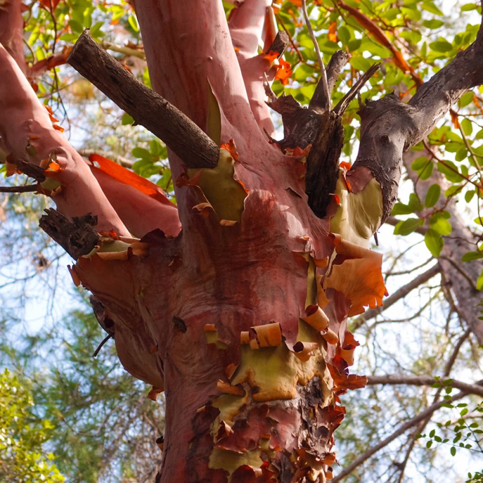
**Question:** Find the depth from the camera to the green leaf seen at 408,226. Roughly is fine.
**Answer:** About 1.71 meters from the camera.

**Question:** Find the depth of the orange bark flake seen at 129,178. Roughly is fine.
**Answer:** About 1.39 meters from the camera.

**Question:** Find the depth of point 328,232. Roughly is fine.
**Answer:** About 1.15 meters from the camera.

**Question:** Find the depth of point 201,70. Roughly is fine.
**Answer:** About 1.19 meters from the camera.

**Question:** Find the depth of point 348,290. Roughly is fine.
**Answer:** About 1.15 meters from the camera.

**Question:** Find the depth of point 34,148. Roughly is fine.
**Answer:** About 1.29 meters from the camera.

